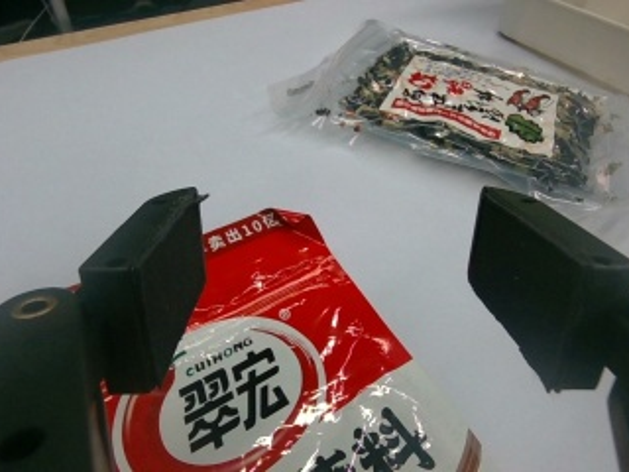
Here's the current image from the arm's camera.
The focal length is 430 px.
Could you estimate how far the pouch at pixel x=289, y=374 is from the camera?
0.180 meters

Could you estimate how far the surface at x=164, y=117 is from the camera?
0.304 meters

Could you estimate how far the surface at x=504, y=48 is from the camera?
0.425 meters

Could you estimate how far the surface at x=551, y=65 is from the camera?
0.406 meters

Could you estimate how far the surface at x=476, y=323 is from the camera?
0.208 meters

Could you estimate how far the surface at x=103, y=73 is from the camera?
0.337 meters

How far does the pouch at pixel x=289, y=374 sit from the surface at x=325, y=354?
0.018 meters

